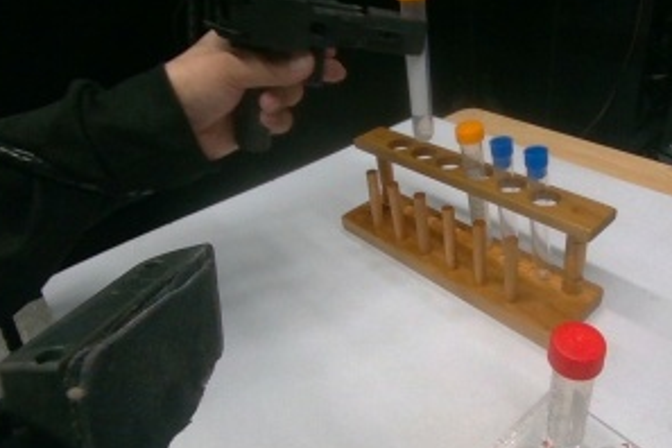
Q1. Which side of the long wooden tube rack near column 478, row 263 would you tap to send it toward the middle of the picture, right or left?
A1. Right.

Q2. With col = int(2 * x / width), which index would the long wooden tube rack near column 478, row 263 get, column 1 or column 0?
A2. Column 1.

